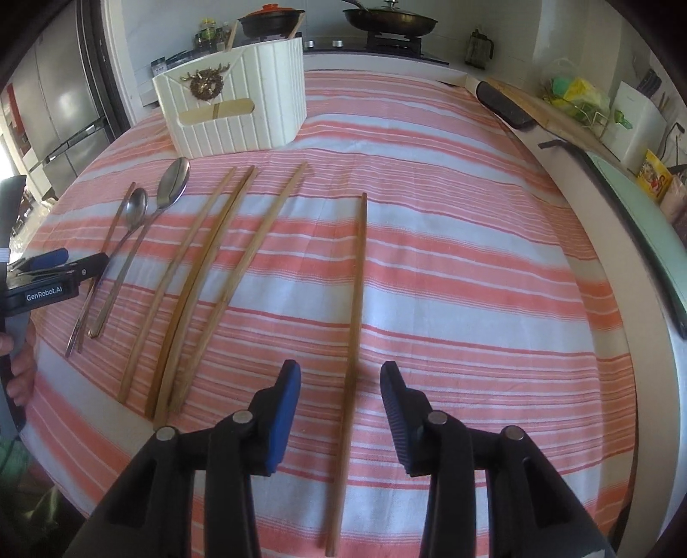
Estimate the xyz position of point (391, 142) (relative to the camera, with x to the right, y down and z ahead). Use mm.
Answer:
(59, -175, 258)

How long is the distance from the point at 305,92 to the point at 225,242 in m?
0.39

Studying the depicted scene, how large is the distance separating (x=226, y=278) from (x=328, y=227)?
0.264 ft

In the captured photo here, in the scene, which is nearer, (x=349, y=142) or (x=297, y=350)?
(x=297, y=350)

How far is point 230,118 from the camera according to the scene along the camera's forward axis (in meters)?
0.22

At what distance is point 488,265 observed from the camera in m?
0.17

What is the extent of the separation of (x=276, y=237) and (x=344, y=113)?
0.25 metres

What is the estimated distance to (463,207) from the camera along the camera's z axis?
20.2cm

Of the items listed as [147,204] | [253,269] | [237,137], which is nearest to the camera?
[253,269]

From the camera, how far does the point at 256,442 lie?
6.8 cm

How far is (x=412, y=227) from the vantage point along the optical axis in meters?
0.19

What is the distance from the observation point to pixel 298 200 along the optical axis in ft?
0.67

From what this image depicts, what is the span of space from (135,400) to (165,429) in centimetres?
9.1

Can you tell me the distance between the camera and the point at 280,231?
186mm

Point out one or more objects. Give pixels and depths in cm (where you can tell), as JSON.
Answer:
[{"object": "pan", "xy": [386, 16]}, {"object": "wooden board", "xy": [554, 115]}, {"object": "pot", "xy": [270, 19]}, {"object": "white ribbed utensil holder", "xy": [236, 115], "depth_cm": 21.4}]

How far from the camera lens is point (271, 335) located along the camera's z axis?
145 millimetres

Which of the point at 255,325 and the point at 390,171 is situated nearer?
the point at 255,325

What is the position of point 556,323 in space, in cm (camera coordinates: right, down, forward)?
(15.9, 2.0, 14.3)
